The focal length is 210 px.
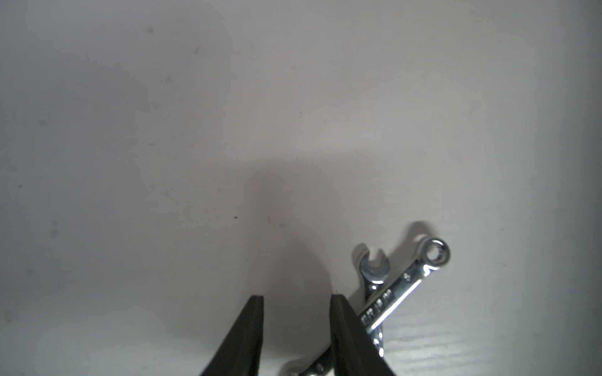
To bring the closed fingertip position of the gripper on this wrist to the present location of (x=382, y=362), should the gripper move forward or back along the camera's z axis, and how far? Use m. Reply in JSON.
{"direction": "back", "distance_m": 0.036}

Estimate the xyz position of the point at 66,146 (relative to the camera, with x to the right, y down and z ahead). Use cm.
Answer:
(-12.3, -1.9, 11.1)

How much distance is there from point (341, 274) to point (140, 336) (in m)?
0.103

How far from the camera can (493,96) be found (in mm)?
100

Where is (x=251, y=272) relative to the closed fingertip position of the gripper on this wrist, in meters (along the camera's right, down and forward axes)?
(-0.023, -0.010, 0.008)

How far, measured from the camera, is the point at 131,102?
11.1cm

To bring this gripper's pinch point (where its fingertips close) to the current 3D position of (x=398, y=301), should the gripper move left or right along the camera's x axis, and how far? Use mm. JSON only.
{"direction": "right", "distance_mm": 46}

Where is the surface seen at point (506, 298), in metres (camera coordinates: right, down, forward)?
(0.095, 0.049, 0.096)

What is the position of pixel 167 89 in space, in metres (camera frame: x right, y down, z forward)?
(-0.068, -0.046, 0.110)

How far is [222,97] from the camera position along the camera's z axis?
0.108 m

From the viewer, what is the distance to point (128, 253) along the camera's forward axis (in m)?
0.106

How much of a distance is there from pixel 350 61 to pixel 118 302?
0.162m

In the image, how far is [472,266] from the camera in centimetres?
9.7

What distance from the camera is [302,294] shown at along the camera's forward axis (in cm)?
10.2

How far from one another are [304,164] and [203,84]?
2.57 inches

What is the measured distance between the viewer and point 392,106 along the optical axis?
10.2 cm

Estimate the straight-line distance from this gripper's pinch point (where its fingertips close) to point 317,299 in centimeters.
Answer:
1.1

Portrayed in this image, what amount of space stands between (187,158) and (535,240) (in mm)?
169

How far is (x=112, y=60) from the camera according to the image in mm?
113

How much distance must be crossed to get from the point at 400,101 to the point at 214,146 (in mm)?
94

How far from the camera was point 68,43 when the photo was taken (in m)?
0.115

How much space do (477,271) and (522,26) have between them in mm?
112
